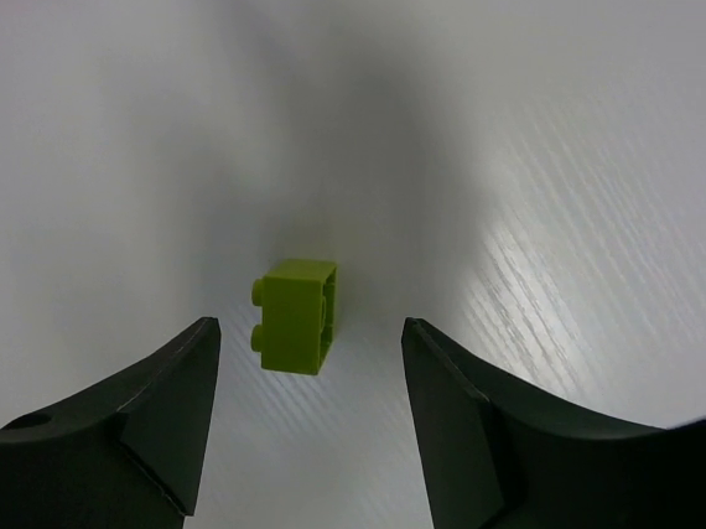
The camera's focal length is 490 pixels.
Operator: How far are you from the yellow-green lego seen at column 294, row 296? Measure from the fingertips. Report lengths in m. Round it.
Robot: about 0.01 m
